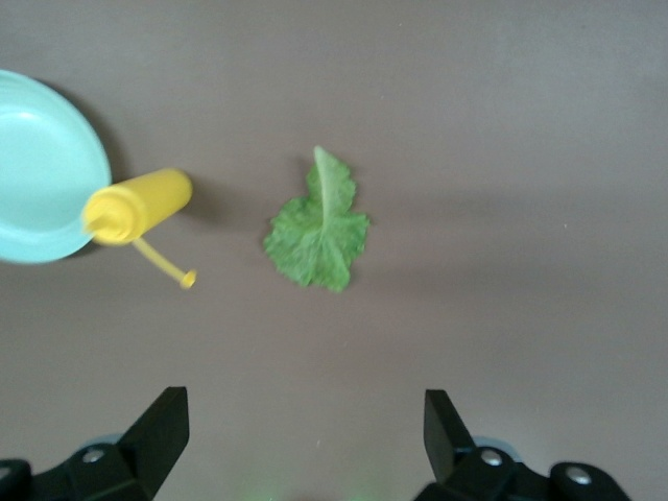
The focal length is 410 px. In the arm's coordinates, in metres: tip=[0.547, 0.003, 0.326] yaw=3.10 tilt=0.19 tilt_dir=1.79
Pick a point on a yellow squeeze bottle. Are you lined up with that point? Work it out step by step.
Yellow squeeze bottle: at (121, 211)
Going straight down, the gripper lands at: (310, 223)
Offset right in the image ≈ -0.147 m
Offset up in the image ≈ 0.045 m
Image right, in the arm's axes = (cos(yaw), sin(yaw)) = (cos(3.10), sin(3.10)) = (-0.999, 0.042)
Image up, in the arm's axes = (-sin(yaw), cos(yaw)) = (-0.042, -0.999)
Move = offset right × image right + offset up × image up = -0.147 × (-0.999, 0.042) + 0.045 × (-0.042, -0.999) = (0.145, -0.051) m
Target = tip + move = (0.547, 0.003) + (0.145, -0.051) = (0.692, -0.048) m
Distance to move = √(0.145² + (-0.051)²) = 0.154 m
Lined up (within 0.02 m)? 0.154 ≥ 0.02, so no
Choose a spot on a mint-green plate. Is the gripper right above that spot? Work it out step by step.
Mint-green plate: at (54, 164)
Going straight down, the gripper lands at: (310, 223)
Offset right in the image ≈ -0.277 m
Offset up in the image ≈ 0.072 m
Image right, in the arm's axes = (cos(yaw), sin(yaw)) = (cos(3.10), sin(3.10)) = (-0.999, 0.042)
Image up, in the arm's axes = (-sin(yaw), cos(yaw)) = (-0.042, -0.999)
Move = offset right × image right + offset up × image up = -0.277 × (-0.999, 0.042) + 0.072 × (-0.042, -0.999) = (0.274, -0.084) m
Target = tip + move = (0.547, 0.003) + (0.274, -0.084) = (0.821, -0.081) m
Distance to move = √(0.274² + (-0.084)²) = 0.287 m
Lined up (within 0.02 m)? 0.287 ≥ 0.02, so no
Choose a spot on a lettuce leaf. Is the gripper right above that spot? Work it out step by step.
Lettuce leaf: at (314, 242)
Going straight down, the gripper lands at: (310, 223)
Offset right in the image ≈ 0.004 m
Offset up in the image ≈ -0.021 m
Image right, in the arm's axes = (cos(yaw), sin(yaw)) = (cos(3.10), sin(3.10)) = (-0.999, 0.042)
Image up, in the arm's axes = (-sin(yaw), cos(yaw)) = (-0.042, -0.999)
Move = offset right × image right + offset up × image up = 0.004 × (-0.999, 0.042) + (-0.021) × (-0.042, -0.999) = (-0.003, 0.021) m
Target = tip + move = (0.547, 0.003) + (-0.003, 0.021) = (0.544, 0.024) m
Distance to move = √((-0.003)² + 0.021²) = 0.021 m
Lined up (within 0.02 m)? 0.021 ≥ 0.02, so no
